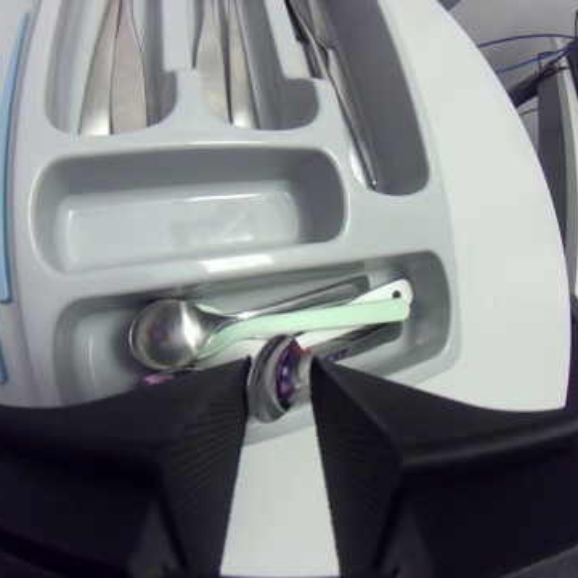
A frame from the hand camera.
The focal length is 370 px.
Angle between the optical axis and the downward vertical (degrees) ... 25
